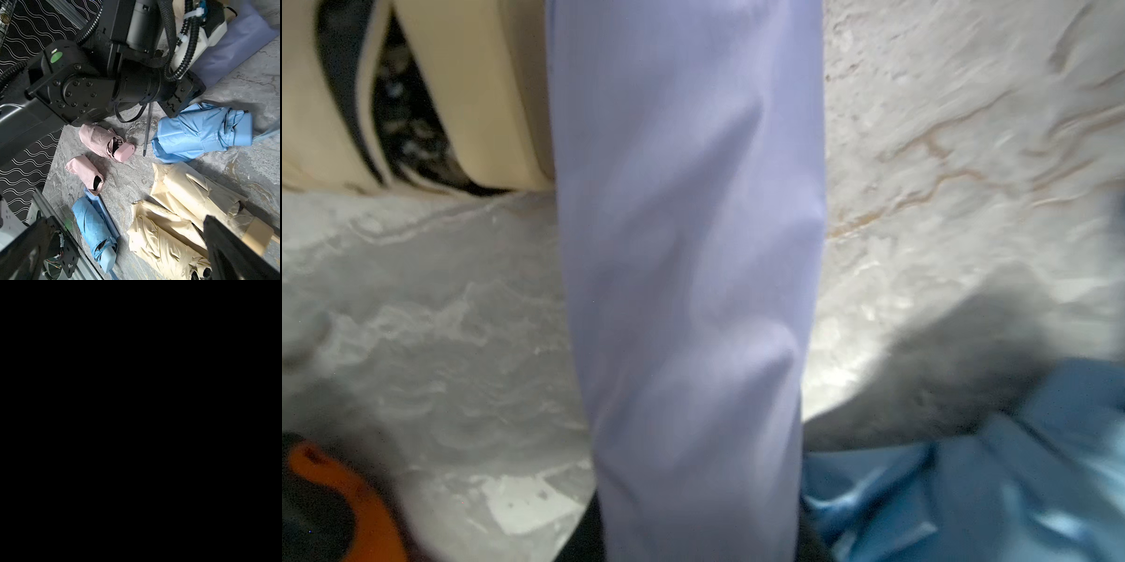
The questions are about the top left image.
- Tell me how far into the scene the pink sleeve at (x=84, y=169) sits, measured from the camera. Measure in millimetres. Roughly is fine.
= 443
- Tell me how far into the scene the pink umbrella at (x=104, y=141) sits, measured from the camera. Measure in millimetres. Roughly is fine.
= 409
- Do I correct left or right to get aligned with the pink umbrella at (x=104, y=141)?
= left
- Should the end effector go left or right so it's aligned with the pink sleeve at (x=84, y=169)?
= left
